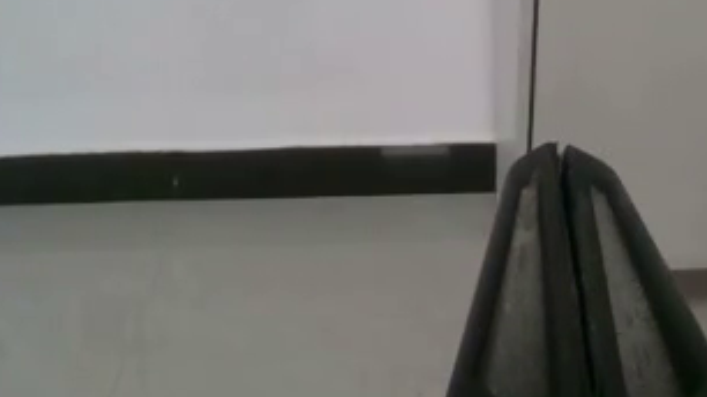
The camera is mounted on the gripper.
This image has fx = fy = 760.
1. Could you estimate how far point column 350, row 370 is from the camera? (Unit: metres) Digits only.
0.683
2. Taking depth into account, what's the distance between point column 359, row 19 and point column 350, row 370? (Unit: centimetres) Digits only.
32.5
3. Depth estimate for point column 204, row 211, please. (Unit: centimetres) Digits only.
84.6
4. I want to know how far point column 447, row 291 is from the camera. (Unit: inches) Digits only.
28.6
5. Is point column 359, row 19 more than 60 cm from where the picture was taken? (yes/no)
yes
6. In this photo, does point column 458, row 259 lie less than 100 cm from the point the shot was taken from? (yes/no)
yes
